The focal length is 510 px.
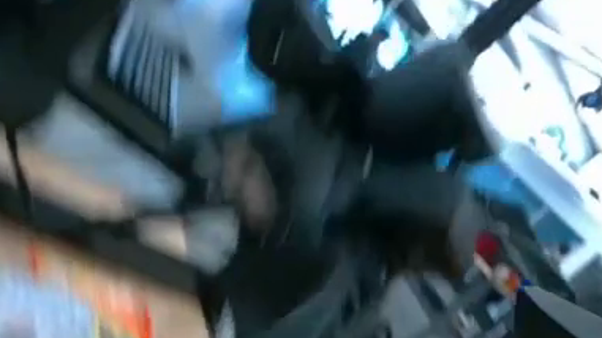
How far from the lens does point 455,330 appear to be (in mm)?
3628

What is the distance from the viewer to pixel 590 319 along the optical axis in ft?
0.256

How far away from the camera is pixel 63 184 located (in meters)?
0.729

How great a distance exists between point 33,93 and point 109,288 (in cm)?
21.5

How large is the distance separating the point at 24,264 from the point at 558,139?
15.032 ft

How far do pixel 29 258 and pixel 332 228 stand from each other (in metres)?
0.474

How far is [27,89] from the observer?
0.555 m

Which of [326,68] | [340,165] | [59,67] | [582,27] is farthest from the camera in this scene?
[582,27]

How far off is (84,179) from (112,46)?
31.6 cm

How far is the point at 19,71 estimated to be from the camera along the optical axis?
55.0cm

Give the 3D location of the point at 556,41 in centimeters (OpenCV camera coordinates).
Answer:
(161.8, -81.3, 311.3)

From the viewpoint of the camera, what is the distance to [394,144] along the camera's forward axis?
28.2 centimetres

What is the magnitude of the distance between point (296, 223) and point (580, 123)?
4.687m

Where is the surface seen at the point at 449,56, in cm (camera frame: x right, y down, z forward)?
(7.8, -5.9, 26.7)

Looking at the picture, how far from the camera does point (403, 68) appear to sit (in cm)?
27.9

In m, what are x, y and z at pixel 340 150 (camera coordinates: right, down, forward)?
(0.022, -0.010, 0.280)

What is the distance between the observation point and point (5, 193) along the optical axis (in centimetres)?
61.0

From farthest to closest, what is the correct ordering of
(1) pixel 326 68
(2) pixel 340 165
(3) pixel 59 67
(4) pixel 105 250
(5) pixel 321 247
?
(4) pixel 105 250 > (3) pixel 59 67 > (1) pixel 326 68 > (2) pixel 340 165 > (5) pixel 321 247

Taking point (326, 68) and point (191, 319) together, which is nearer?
point (326, 68)

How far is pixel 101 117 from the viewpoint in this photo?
2.943ft

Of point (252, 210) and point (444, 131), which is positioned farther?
point (444, 131)

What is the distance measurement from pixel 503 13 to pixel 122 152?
641 millimetres

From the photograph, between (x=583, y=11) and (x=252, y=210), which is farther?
(x=583, y=11)
